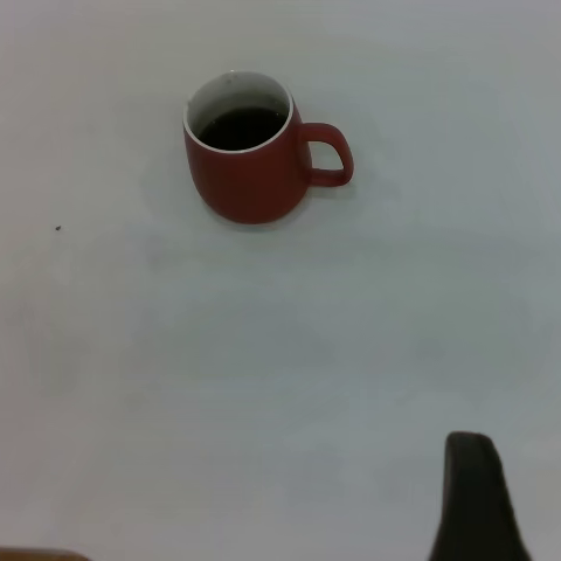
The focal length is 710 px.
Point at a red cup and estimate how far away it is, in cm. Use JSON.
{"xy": [251, 186], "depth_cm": 53.0}
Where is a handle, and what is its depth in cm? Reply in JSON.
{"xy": [311, 131], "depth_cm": 53.9}
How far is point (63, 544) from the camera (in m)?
0.460
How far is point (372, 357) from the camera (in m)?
0.518
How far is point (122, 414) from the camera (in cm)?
50.2
